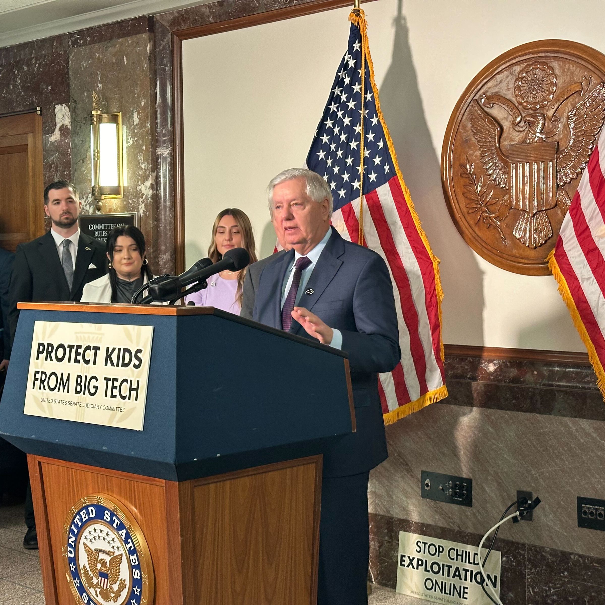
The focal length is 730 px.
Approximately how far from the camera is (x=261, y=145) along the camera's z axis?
13.0ft

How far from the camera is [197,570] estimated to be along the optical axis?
1344mm

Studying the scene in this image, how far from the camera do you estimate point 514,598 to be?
3.15m

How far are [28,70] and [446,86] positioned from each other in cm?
292

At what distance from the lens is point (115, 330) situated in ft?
4.45

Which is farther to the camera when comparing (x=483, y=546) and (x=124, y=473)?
(x=483, y=546)

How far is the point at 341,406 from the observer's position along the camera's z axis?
1.57 meters

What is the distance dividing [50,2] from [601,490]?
3.88 meters

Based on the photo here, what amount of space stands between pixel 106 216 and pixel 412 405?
7.37 feet

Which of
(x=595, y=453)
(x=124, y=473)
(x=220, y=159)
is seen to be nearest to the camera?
(x=124, y=473)

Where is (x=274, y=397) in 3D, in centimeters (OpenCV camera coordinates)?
(-5, 19, 143)

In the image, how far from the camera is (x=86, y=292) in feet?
12.3

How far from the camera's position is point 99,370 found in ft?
4.50

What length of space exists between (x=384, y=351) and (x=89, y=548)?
0.89 metres

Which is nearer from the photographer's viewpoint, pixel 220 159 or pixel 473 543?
pixel 473 543

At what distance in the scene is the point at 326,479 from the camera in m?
2.03

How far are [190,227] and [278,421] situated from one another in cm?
295

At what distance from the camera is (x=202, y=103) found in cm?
416

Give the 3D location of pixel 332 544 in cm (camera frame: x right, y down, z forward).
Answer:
(8, 67, 202)

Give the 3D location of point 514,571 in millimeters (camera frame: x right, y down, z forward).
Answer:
(911, 1157, 3150)

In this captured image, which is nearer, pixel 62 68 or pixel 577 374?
pixel 577 374

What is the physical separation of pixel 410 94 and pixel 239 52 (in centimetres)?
110

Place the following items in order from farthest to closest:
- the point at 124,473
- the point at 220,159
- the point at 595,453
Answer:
the point at 220,159
the point at 595,453
the point at 124,473
